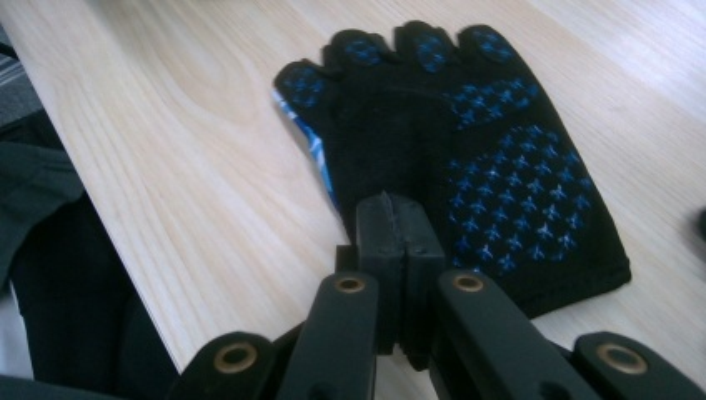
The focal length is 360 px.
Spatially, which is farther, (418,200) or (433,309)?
(418,200)

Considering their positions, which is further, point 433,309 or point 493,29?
point 493,29

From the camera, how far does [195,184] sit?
0.13 metres

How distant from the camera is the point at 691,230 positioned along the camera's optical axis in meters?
0.12

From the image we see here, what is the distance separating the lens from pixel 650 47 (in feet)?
0.49

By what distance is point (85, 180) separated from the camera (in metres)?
0.13

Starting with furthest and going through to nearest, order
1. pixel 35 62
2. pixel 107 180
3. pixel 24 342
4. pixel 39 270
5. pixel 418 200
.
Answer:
pixel 39 270, pixel 24 342, pixel 35 62, pixel 107 180, pixel 418 200

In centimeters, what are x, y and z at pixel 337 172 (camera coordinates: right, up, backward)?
(-0.5, 0.9, -12.5)

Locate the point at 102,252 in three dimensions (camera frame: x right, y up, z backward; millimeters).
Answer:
(-160, -34, -231)

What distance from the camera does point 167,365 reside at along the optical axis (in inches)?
7.80

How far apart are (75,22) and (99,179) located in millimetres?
89

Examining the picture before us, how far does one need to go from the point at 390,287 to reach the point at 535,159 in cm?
7.8

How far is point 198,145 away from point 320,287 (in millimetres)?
93

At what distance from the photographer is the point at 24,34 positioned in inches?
6.49

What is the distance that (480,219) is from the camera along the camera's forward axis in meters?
0.12

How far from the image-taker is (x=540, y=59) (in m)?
0.15

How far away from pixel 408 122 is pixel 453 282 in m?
0.07

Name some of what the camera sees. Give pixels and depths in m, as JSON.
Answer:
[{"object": "black glove", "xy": [500, 167], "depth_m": 0.123}]
